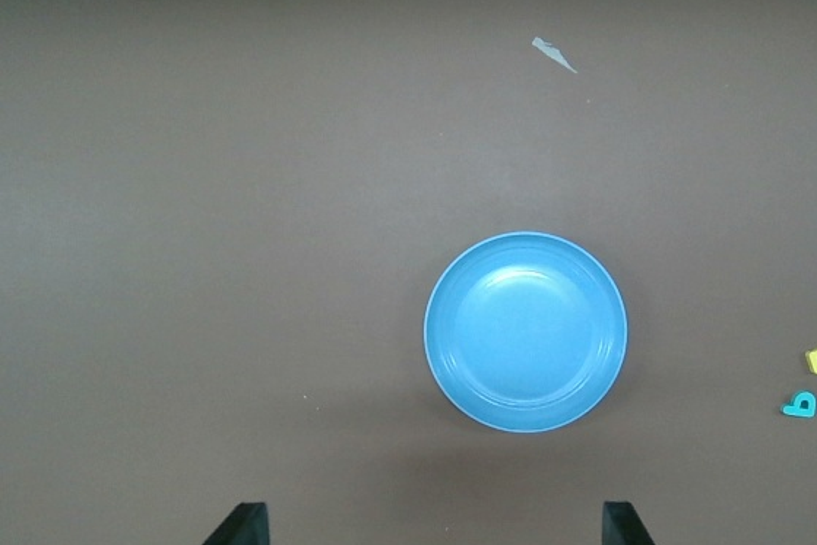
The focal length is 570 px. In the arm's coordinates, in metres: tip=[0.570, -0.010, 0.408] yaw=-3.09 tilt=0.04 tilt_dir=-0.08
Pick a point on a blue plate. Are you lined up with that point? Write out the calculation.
Blue plate: pixel (523, 313)
Spot straight below the gripper: (480, 329)
Gap right in the picture ≈ 0.044 m
Gap up in the picture ≈ 0.016 m
Picture right, in the arm's axes = (cos(yaw), sin(yaw)) = (cos(-3.09), sin(-3.09)) = (-0.999, -0.052)
Picture up, in the arm's axes = (-sin(yaw), cos(yaw)) = (0.052, -0.999)
Move = gap right · picture right + gap up · picture up = 0.044 · (-0.999, -0.052) + 0.016 · (0.052, -0.999) = (-0.043, -0.018) m
New position = tip + move = (0.570, -0.010) + (-0.043, -0.018) = (0.527, -0.028) m
Length of the move = √((-0.043)² + (-0.018)²) = 0.047 m
Lined up (within 0.02 m)? 0.047 ≥ 0.02, so no
